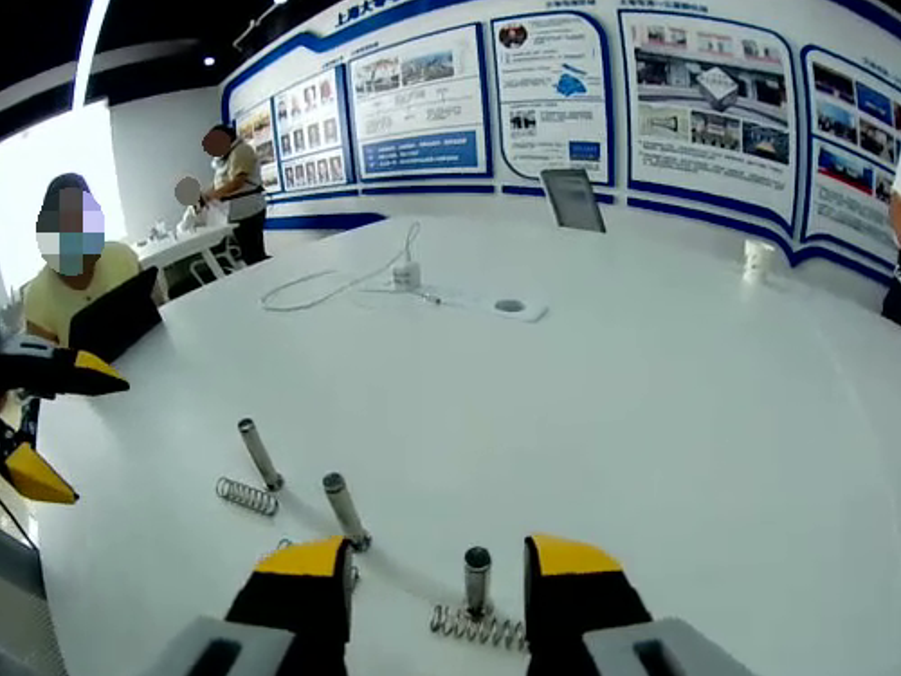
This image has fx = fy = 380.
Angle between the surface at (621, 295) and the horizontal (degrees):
0°
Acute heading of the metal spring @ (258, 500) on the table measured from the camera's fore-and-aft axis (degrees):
77°
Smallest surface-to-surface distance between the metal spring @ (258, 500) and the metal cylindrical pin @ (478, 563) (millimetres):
142 mm
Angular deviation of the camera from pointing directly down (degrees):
63°
